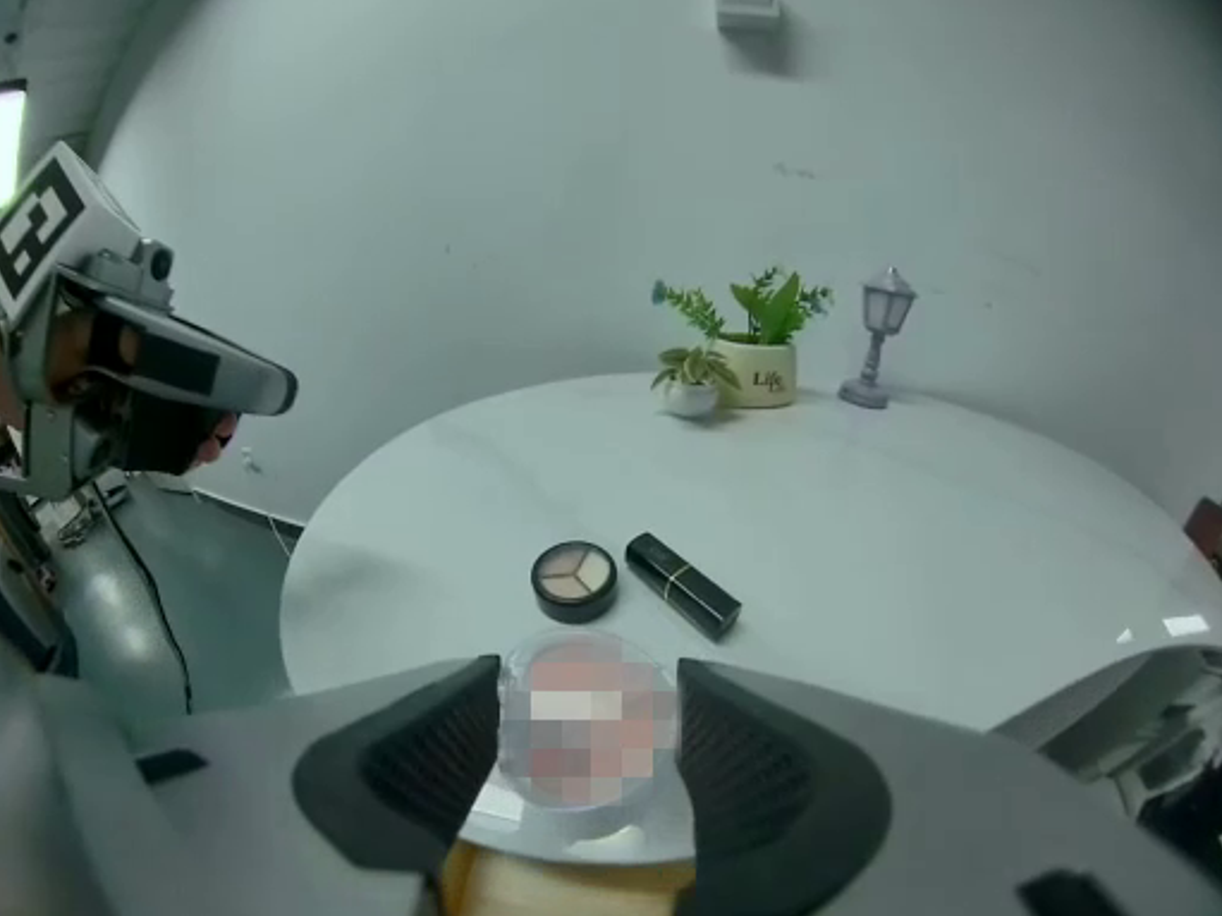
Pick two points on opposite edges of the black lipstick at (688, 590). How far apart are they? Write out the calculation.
Real size ≈ 7.5 cm
Edges: (629, 541), (732, 627)
Size in the image = √((732 - 629)² + (627 - 541)²) = 134 px
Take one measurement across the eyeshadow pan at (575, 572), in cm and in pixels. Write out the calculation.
Real size ≈ 4.7 cm
Edges: (532, 582), (615, 582)
Size in the image = 615 - 532 = 83 px
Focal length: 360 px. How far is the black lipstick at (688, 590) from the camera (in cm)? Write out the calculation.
Depth = focal length × real size / size in the image = 360 × 7.5 / 134 = 20.1 cm
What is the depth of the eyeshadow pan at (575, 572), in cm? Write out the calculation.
Depth = focal length × real size / size in the image = 360 × 4.7 / 83 = 20.4 cm
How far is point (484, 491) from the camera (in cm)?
31.0
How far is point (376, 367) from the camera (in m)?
0.780
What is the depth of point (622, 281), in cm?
55.2
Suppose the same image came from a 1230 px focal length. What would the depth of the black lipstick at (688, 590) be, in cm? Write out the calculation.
Depth = focal length × real size / size in the image = 1230 × 7.5 / 134 = 68.8 cm
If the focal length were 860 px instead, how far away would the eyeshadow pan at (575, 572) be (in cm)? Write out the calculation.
Depth = focal length × real size / size in the image = 860 × 4.7 / 83 = 48.7 cm
